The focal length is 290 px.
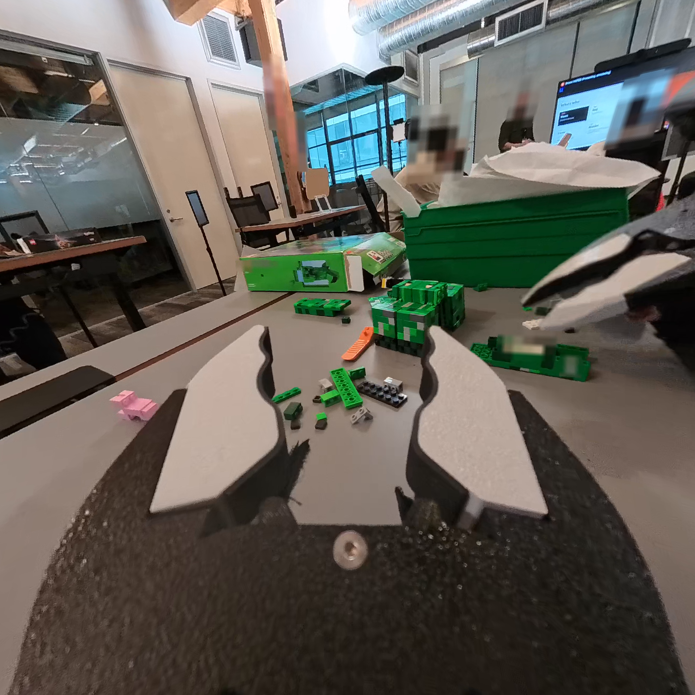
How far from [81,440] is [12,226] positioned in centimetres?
257.9

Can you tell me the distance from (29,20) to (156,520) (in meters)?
4.52

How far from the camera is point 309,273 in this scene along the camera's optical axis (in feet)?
1.89

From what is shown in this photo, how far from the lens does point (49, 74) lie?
104.16 inches

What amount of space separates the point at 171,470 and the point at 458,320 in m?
0.35

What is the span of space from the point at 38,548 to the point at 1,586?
0.76 inches

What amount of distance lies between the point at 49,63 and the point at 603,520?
14.989ft

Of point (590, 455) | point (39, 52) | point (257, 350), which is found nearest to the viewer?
point (257, 350)

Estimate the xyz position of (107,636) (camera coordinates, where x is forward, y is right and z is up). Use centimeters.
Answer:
(4.1, -3.4, -4.0)

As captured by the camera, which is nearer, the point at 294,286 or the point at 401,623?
the point at 401,623

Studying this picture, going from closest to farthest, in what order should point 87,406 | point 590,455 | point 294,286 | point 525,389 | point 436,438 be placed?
point 436,438, point 590,455, point 525,389, point 87,406, point 294,286

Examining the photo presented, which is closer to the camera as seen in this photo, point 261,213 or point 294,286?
point 294,286

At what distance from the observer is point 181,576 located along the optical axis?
46 mm

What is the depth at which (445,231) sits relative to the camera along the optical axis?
1.500 feet

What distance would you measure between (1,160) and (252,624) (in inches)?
162.69

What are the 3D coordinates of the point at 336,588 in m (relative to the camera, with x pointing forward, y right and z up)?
(0.045, -0.002, -0.037)

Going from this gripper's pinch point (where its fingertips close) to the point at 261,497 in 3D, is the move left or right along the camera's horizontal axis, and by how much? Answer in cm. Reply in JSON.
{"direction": "left", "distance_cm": 2.1}

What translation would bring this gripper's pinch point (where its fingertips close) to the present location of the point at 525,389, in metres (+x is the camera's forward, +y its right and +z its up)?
(0.105, 0.152, -0.045)

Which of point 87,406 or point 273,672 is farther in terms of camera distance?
point 87,406

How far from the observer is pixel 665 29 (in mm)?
4056

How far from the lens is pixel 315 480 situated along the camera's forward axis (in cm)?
19.7

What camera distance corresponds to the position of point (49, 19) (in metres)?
2.55

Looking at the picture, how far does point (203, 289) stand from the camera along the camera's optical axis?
402.5cm

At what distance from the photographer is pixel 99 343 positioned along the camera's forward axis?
264.8cm

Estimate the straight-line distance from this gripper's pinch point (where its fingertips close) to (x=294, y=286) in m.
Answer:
0.49

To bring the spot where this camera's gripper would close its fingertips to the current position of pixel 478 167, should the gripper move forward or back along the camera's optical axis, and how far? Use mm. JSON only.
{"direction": "forward", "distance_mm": 231}

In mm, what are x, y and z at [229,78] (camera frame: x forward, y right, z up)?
(3950, -1596, 3646)
